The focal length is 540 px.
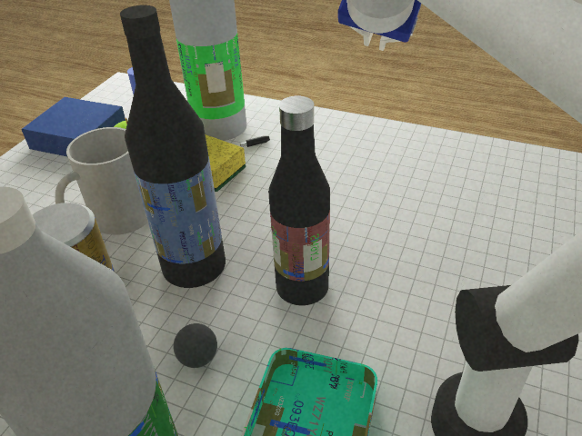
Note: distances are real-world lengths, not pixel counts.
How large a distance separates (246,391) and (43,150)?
0.541m

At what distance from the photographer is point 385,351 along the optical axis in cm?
54.6

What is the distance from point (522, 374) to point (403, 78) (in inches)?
89.50

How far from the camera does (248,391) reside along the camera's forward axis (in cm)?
51.7

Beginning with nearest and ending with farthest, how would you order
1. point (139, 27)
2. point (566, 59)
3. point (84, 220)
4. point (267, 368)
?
point (566, 59) < point (139, 27) < point (267, 368) < point (84, 220)

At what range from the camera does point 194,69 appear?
30.38 inches

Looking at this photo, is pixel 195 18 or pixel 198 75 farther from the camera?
pixel 198 75

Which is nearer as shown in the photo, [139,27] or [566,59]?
[566,59]

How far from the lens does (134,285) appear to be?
0.625 metres

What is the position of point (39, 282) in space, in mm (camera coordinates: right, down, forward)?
(-119, 31, 257)

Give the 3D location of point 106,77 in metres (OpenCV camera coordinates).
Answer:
(-0.890, -0.679, 2.619)

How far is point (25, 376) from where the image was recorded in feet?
0.859

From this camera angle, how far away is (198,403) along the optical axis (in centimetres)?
50.9

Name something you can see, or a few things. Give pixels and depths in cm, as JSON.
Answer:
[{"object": "mug", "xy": [105, 180], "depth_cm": 63.5}, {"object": "ball", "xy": [195, 345], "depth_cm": 51.2}, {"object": "box", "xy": [69, 123], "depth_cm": 83.0}, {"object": "bottle", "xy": [299, 209], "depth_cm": 50.3}]

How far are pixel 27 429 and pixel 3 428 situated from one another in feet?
0.830

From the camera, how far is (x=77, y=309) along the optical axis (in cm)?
27.0

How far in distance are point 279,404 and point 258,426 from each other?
0.092ft

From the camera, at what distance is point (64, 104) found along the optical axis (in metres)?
0.878
